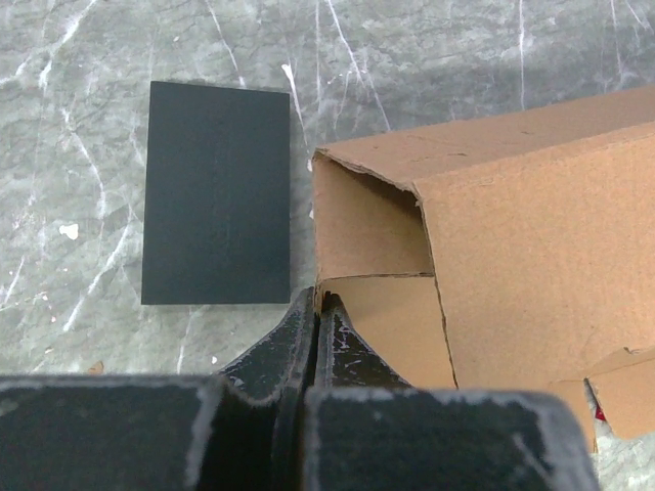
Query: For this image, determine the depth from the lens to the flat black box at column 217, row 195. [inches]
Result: 12.4 in.
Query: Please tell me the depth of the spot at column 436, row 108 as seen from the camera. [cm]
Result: 39.1 cm.
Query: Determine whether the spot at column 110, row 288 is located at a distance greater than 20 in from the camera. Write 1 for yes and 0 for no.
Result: 0
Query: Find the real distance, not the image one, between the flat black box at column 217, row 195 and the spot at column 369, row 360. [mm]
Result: 251 mm.
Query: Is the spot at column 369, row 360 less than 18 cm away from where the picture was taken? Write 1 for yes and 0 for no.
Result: 1
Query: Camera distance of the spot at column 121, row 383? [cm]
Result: 3.5 cm.
